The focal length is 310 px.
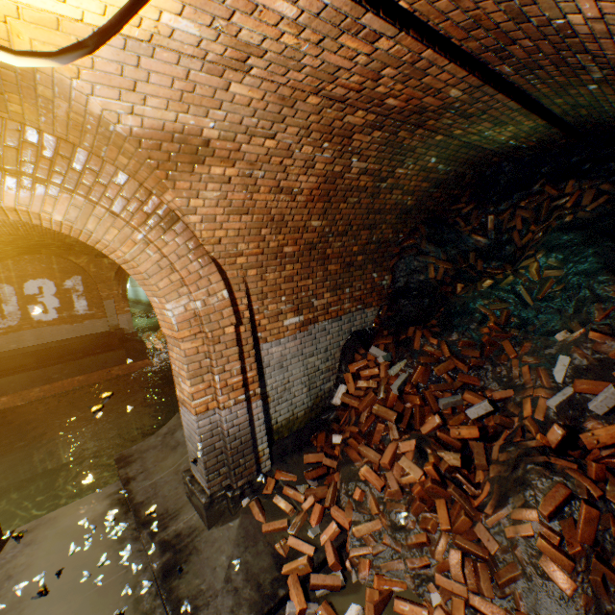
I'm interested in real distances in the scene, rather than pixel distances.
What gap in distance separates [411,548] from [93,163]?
489cm

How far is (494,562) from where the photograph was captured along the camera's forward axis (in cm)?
284

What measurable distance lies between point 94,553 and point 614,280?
23.7 feet

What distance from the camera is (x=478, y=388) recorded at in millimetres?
4156

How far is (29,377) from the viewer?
12.3 metres

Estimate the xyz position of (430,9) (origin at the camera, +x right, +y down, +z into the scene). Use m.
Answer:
(0.73, -1.79, 1.84)

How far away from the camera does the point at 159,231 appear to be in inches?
129

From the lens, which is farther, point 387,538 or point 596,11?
point 387,538

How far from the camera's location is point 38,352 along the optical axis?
14.0 meters

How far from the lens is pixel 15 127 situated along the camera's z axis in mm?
2531

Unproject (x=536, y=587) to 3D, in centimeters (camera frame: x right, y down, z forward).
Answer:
(184, 225, 247)

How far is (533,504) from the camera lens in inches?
105

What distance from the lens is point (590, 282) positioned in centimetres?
373

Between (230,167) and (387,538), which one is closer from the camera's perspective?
(230,167)

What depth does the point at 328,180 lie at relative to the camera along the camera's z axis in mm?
3969

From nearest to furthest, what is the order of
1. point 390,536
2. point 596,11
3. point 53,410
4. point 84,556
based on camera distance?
1. point 596,11
2. point 390,536
3. point 84,556
4. point 53,410

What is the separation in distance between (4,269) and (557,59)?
61.2 feet

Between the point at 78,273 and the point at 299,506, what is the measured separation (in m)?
16.1

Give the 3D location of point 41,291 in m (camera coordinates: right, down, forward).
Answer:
(-12.24, -0.73, 14.16)

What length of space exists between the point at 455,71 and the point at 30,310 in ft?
59.2

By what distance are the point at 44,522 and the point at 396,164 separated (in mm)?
7719

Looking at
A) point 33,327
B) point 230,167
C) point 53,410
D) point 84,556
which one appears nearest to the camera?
point 230,167

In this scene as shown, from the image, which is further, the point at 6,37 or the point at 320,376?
the point at 320,376
